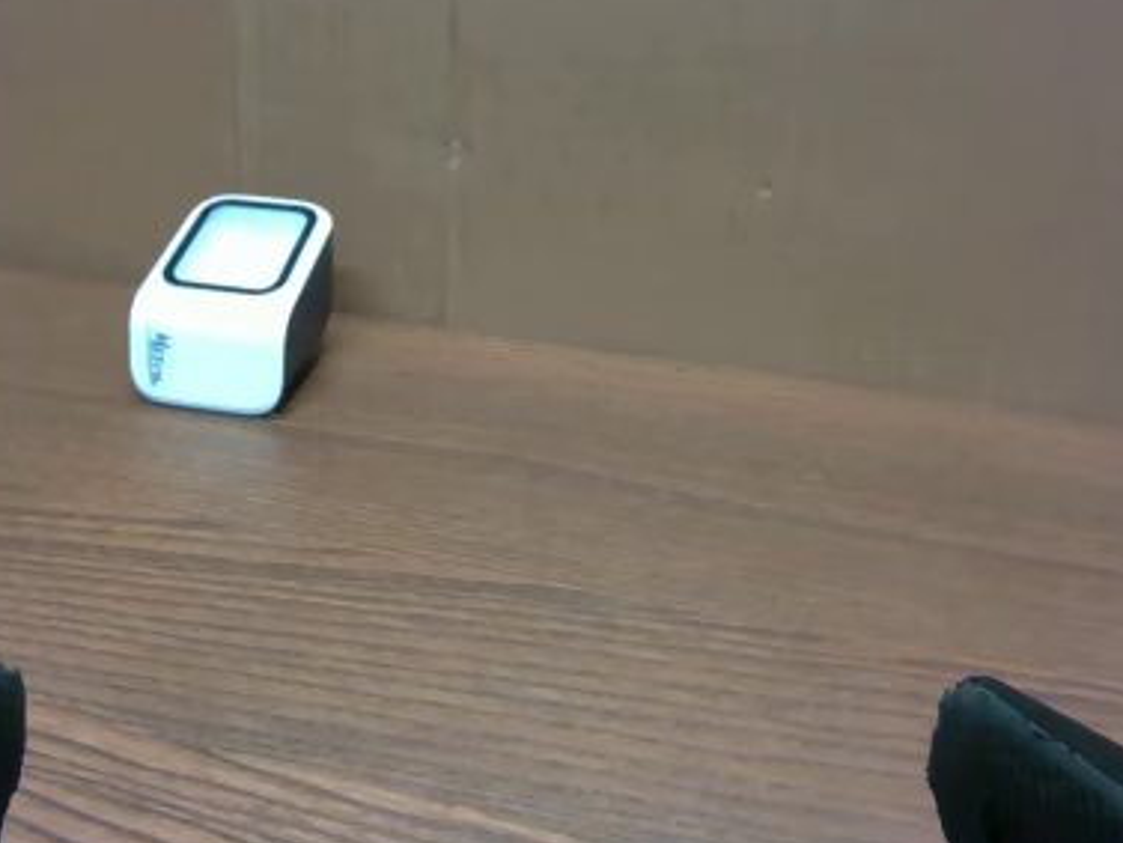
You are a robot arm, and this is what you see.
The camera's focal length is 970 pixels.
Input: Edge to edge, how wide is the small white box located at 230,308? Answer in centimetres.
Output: 11.0 centimetres
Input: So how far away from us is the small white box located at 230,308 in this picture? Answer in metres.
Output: 0.518 metres
